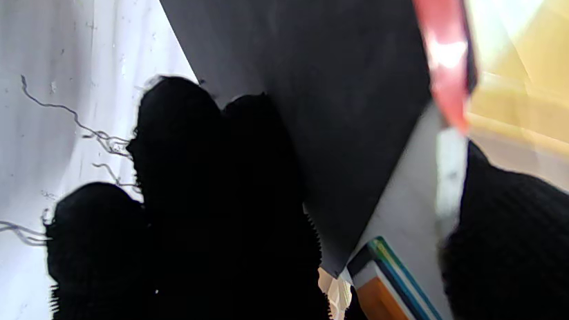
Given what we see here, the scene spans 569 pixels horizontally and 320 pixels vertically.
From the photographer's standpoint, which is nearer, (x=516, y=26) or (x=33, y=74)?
(x=33, y=74)

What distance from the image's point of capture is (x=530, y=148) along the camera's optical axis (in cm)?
49.5

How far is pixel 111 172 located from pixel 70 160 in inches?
1.64

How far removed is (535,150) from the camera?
1.622 feet

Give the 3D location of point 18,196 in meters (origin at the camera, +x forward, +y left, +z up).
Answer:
(0.183, 0.128, -0.018)

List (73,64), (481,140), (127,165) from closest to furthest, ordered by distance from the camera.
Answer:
1. (73,64)
2. (127,165)
3. (481,140)

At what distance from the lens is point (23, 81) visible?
16.8cm

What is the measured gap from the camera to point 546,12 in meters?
0.54

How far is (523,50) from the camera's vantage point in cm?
52.8

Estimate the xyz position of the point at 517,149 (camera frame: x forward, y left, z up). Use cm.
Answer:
(49.7, -31.2, 1.4)

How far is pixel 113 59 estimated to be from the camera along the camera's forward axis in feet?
0.72

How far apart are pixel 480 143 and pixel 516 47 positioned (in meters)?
0.15

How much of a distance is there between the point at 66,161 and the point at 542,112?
55.7 cm

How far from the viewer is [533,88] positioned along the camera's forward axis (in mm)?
515

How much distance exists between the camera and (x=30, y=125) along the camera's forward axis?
0.587 ft

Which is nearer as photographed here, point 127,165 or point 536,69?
point 127,165

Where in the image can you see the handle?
[390, 303]
